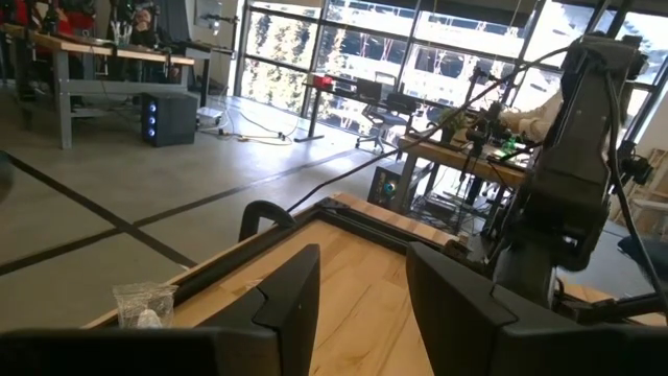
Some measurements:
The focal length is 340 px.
Measured from the camera, the closer of the surface at 160,230 and the surface at 228,66 is the surface at 160,230.
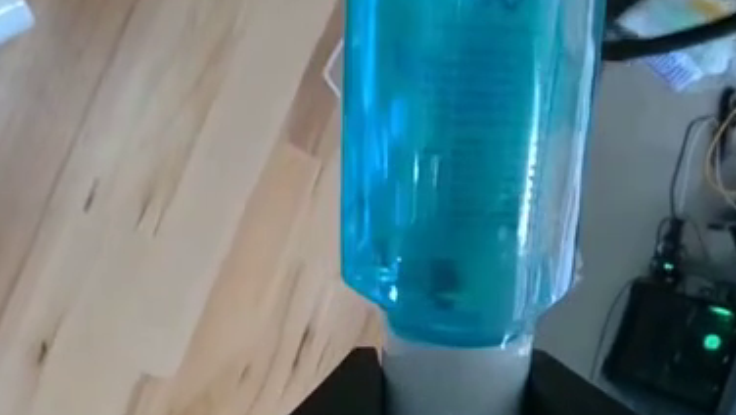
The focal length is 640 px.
Measured from the camera, the closer of the surface at 394,312 and the surface at 34,394 is the surface at 394,312.
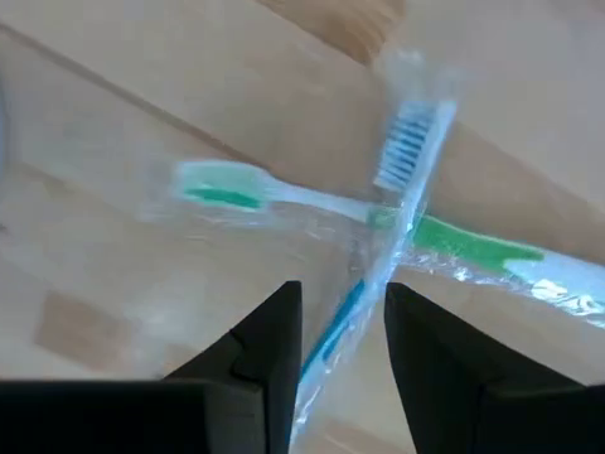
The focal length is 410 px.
Measured from the camera, the closer of the surface at 296,33 and the surface at 52,373 is the surface at 296,33.
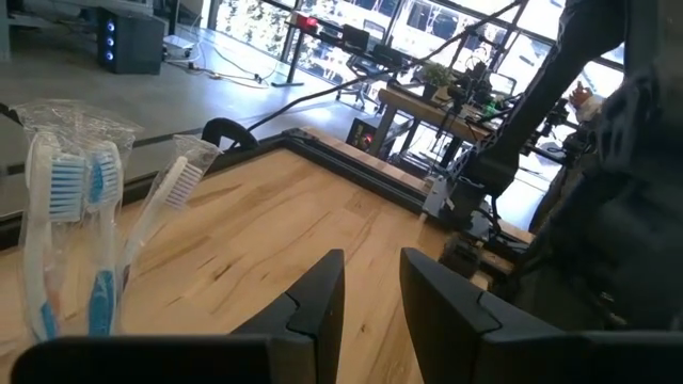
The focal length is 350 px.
Measured from the camera, the closer of the surface at 110,107 and the surface at 467,75 is the surface at 467,75.
